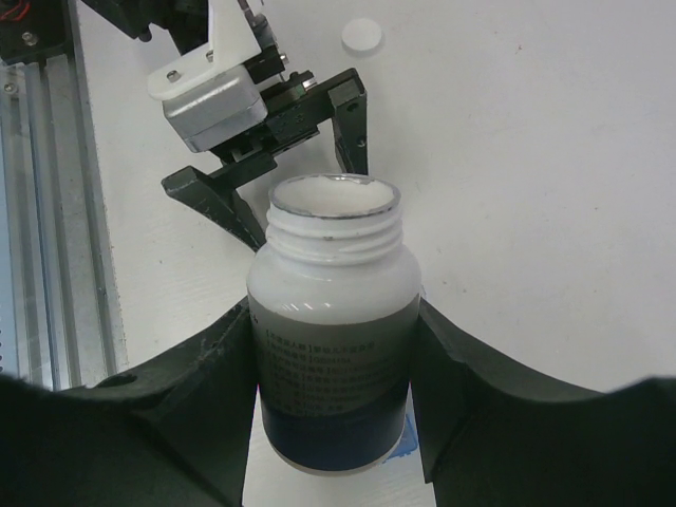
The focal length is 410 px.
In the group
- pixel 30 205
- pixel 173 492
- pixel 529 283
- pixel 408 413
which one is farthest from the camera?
pixel 30 205

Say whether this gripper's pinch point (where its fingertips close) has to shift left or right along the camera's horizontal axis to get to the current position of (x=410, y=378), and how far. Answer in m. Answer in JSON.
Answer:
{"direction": "right", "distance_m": 0.025}

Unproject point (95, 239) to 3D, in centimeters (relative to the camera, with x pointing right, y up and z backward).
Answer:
(-21.5, 1.5, -35.9)

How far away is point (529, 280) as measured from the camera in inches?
12.69

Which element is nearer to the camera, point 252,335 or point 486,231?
point 252,335

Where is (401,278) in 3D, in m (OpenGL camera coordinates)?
(0.016, -0.006, -0.109)

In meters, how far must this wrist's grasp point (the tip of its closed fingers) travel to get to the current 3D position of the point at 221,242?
0.223

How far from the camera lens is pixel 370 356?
4.23 inches

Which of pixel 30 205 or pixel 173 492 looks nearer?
pixel 173 492

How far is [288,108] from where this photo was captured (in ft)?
0.781

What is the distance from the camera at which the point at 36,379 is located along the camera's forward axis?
325mm

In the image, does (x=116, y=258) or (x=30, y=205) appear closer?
(x=116, y=258)

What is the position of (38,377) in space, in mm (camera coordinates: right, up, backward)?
(-242, -97, -326)

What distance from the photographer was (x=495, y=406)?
6.5cm

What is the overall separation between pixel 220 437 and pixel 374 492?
23.7 centimetres

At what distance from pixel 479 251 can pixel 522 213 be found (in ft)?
0.165

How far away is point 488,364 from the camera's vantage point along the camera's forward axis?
0.281 feet

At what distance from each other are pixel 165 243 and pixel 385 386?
0.948 ft

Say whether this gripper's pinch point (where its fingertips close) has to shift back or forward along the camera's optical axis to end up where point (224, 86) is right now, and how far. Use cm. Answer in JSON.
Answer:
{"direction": "forward", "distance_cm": 2.7}

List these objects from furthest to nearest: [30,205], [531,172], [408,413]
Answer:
[30,205]
[531,172]
[408,413]

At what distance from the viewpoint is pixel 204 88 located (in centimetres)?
17.8

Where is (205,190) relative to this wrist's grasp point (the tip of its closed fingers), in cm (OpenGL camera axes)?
(-8.1, 5.8, -10.1)

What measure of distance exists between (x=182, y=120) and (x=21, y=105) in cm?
34.5

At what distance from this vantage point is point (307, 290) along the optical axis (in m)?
0.102

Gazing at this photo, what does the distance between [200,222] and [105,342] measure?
12.4cm

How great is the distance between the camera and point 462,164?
1.162 feet

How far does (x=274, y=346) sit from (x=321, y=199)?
0.138 feet
